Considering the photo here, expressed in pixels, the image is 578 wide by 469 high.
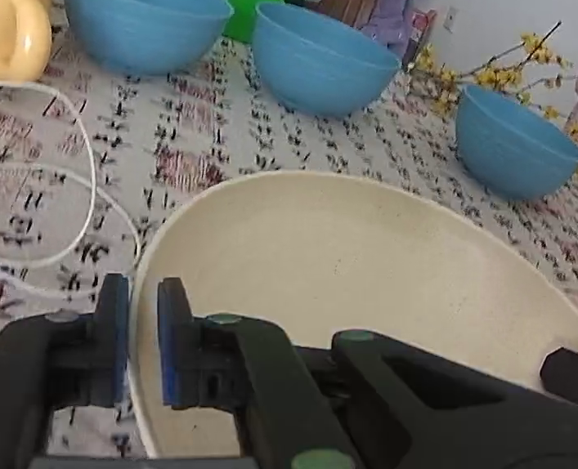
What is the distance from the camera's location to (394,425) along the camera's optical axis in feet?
0.250

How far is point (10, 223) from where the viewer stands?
26.6 centimetres

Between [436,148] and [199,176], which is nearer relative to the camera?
[199,176]

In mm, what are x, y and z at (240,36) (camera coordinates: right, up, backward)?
(-50, 220, -657)

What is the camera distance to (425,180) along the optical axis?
1.721ft

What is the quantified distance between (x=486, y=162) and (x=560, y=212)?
0.437ft

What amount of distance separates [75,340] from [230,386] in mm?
27

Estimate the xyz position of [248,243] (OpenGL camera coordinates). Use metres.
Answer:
(-0.014, -0.003, -0.211)

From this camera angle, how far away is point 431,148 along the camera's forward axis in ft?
1.978

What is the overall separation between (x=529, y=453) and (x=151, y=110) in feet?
1.305

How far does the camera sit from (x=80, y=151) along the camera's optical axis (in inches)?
13.44

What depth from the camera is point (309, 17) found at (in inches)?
23.07

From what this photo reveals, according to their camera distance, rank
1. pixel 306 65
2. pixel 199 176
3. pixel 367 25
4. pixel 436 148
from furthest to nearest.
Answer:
pixel 367 25
pixel 436 148
pixel 306 65
pixel 199 176

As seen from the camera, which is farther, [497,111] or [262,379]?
[497,111]

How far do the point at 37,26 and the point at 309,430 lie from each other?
333 millimetres

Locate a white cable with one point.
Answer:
(94, 187)

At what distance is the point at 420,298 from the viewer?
24.4 cm

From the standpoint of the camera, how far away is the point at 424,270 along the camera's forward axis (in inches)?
9.72
